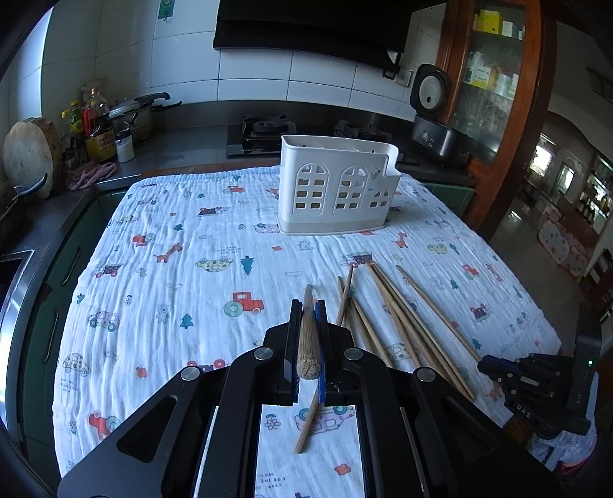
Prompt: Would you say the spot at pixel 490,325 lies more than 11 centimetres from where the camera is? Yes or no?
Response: Yes

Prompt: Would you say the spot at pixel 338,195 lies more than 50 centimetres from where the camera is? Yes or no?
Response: No

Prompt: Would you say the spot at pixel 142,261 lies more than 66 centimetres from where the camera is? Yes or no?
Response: No

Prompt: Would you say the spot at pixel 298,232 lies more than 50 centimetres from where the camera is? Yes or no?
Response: No

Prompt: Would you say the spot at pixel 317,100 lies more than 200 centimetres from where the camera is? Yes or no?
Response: No

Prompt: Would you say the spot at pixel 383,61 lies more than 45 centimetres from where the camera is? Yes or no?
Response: Yes

